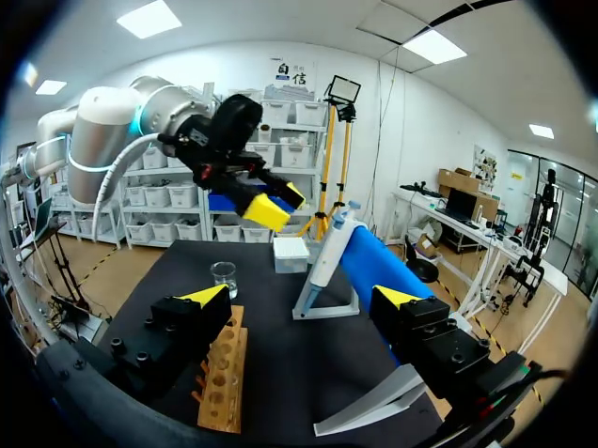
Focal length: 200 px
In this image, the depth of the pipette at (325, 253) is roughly 0.29 m.
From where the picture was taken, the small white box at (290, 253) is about 0.61 m away.
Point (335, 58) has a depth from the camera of 1.85 m.
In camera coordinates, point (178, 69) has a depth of 1.61 m.
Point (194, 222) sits 2.04 m from the camera.
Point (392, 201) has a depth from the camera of 2.67 m.
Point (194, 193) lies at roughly 1.82 m from the camera.
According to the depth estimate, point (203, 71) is 1.70 m from the camera.
